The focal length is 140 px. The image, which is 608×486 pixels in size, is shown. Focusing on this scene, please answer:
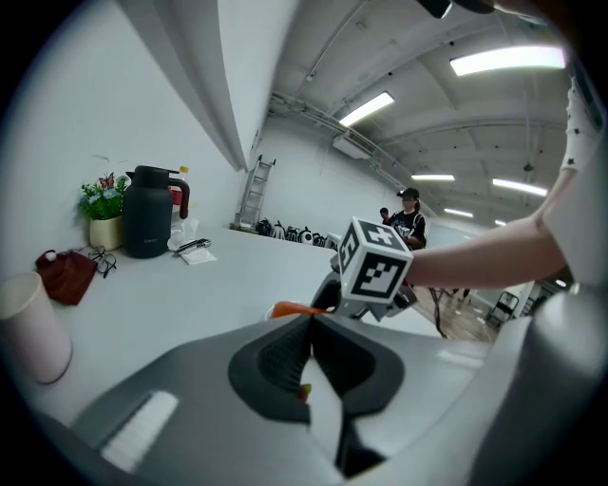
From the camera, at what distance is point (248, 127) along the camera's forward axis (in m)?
1.346

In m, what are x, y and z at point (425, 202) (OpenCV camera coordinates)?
(4.571, -1.528, 4.443)

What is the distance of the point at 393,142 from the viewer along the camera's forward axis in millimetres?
2715

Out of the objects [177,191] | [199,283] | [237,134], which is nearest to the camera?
[199,283]

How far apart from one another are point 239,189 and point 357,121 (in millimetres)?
3119

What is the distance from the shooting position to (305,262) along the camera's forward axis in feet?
1.800

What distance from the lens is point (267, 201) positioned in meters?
3.238

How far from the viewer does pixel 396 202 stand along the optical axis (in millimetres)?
4424

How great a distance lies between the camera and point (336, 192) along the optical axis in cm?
369.9

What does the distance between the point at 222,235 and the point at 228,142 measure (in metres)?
1.330

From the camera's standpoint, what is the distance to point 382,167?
3.685 m

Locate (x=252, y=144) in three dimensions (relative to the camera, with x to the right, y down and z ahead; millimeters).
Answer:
(-949, -1755, 2192)

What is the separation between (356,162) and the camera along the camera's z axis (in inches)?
145.90

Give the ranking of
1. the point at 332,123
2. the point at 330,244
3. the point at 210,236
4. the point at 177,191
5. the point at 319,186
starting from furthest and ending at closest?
the point at 319,186
the point at 332,123
the point at 330,244
the point at 210,236
the point at 177,191

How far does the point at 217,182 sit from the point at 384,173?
4.237m

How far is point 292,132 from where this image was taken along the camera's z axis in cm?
302.0

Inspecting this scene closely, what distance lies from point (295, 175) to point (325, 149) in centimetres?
110.4

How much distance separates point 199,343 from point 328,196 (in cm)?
387.0

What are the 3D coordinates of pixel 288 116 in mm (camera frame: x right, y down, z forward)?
(-408, -3045, 2780)

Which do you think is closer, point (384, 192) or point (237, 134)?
point (237, 134)

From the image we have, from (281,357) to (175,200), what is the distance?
45.3 cm

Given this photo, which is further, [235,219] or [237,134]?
[235,219]

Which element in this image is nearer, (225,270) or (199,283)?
(199,283)
